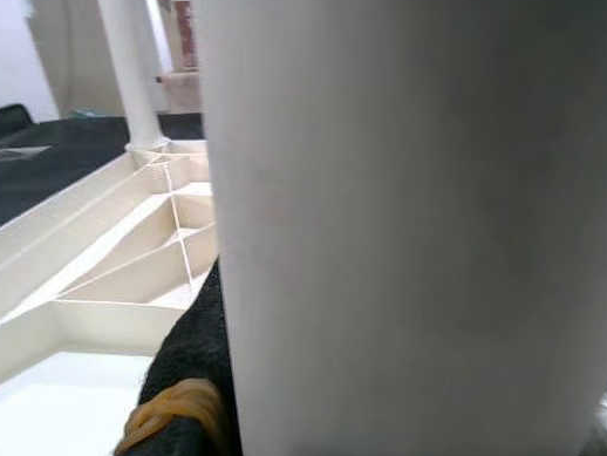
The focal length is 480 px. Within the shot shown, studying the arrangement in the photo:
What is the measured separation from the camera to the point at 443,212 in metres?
0.052

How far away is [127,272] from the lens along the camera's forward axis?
34.1 centimetres

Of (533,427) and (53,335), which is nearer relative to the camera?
(533,427)

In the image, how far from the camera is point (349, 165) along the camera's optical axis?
0.052 meters

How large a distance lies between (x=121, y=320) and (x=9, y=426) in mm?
75

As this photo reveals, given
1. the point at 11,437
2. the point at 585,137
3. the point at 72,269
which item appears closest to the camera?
the point at 585,137

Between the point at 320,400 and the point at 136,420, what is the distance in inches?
1.09

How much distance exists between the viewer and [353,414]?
0.218 feet

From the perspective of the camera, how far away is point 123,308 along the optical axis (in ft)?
0.993

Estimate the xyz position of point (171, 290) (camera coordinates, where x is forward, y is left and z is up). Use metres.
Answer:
(0.355, 0.097, -0.046)

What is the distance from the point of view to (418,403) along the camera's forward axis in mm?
64

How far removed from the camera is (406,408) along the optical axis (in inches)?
2.53

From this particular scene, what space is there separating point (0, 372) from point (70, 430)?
67 millimetres

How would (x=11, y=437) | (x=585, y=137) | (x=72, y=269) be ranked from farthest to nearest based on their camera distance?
(x=72, y=269) > (x=11, y=437) > (x=585, y=137)

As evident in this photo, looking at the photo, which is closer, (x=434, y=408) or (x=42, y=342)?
(x=434, y=408)

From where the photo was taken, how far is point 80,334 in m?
0.297

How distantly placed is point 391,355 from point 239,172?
30mm

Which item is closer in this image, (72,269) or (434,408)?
(434,408)

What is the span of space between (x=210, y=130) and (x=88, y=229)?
0.429 m

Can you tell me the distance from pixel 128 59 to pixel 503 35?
0.557 meters

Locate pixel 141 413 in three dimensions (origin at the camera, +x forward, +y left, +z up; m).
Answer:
(0.072, 0.024, -0.027)

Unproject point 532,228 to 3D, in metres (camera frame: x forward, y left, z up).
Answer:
(0.052, -0.025, 0.000)

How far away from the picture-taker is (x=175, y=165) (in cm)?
54.2
